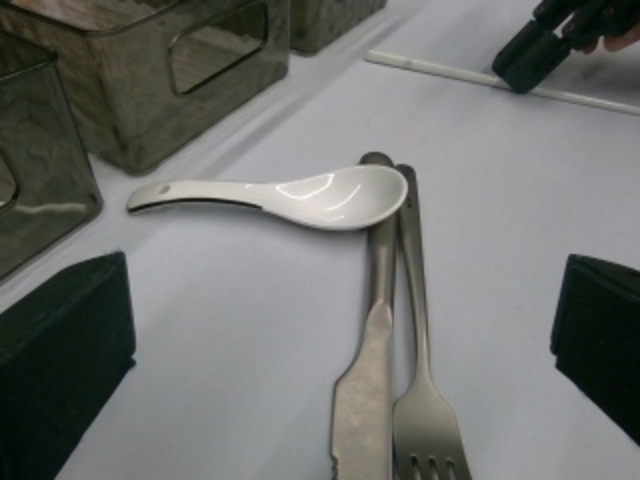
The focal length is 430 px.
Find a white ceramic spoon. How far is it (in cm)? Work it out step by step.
Position in the image: (301, 195)
Endpoints: (131, 197), (405, 197)
Span in the image = 405 - 131 = 274 px
True span ≈ 13.4 cm
Depth = focal length × true span / span in the image = 430 × 13.4 / 274 = 21.0 cm
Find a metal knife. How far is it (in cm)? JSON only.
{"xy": [369, 379], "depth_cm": 16.1}
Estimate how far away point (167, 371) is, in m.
0.160
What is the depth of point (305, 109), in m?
0.285
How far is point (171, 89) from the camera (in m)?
0.220
